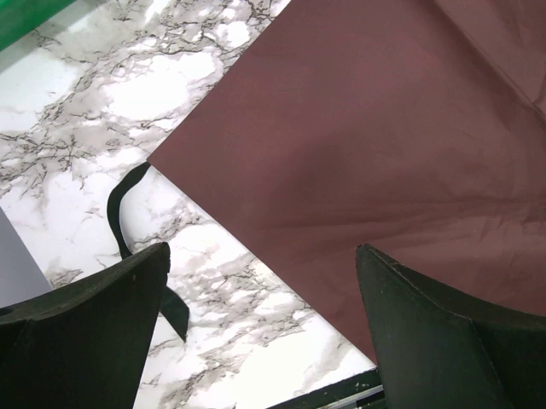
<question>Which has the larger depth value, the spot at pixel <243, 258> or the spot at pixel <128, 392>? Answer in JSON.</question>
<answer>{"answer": "spot at pixel <243, 258>"}</answer>
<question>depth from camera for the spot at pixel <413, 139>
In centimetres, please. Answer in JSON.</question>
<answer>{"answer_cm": 30.2}</answer>
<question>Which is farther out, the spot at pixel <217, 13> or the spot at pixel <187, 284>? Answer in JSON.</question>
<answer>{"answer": "spot at pixel <187, 284>"}</answer>
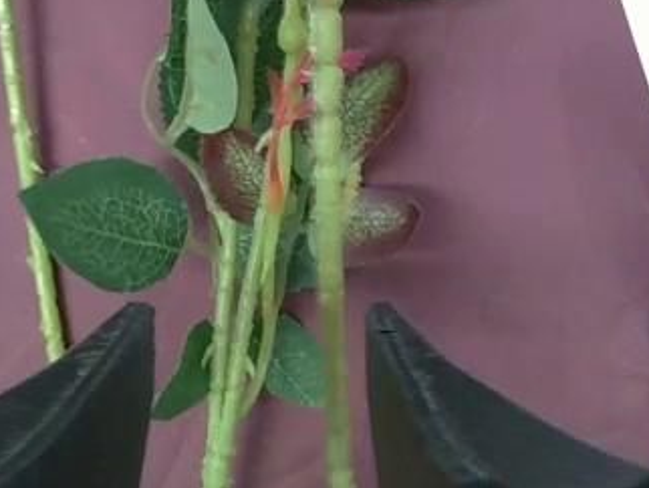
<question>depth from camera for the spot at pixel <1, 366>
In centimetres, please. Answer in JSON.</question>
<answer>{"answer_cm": 22.9}</answer>
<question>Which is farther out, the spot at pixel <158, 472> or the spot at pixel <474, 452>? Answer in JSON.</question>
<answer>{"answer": "spot at pixel <158, 472>"}</answer>
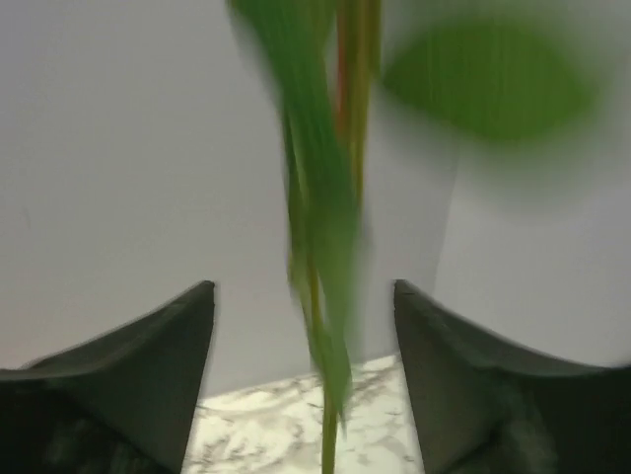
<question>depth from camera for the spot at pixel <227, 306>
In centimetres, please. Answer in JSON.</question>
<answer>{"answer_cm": 54.3}</answer>
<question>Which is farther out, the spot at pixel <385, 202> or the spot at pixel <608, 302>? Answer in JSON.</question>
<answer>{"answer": "spot at pixel <385, 202>"}</answer>
